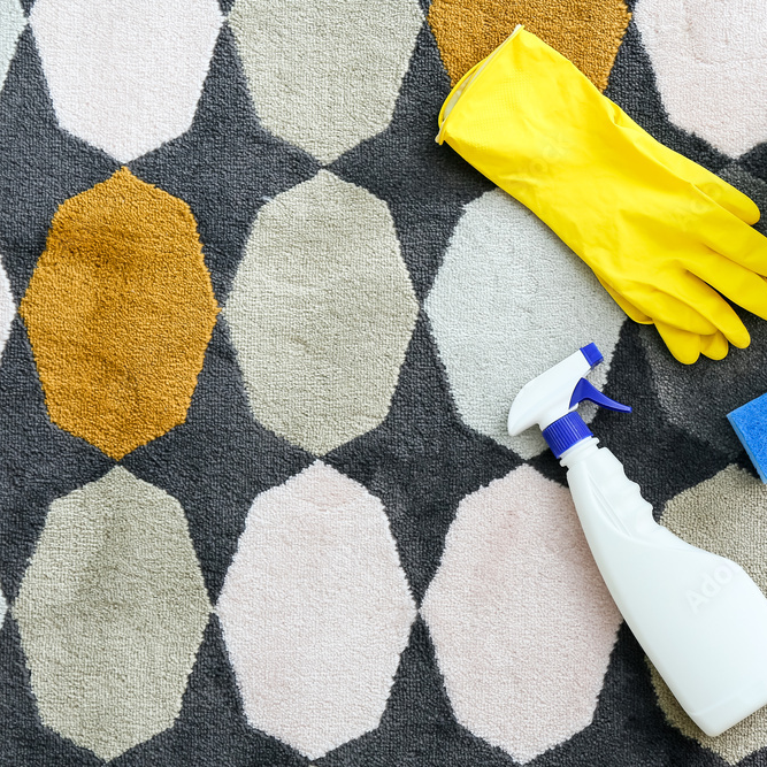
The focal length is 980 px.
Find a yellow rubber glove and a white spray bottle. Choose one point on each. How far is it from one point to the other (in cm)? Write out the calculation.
Yellow rubber glove: pixel (616, 196), depth: about 70.8 cm
White spray bottle: pixel (661, 568), depth: about 68.2 cm
Gap across the image: about 26.6 cm
Depth gap = 70.8 - 68.2 = 2.6 cm
Total distance = sqrt(gap across the image^2 + depth gap^2) = sqrt(26.6^2 + 2.6^2) = 26.7 cm
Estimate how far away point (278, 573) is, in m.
0.720
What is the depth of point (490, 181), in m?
0.731
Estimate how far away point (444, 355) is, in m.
0.724
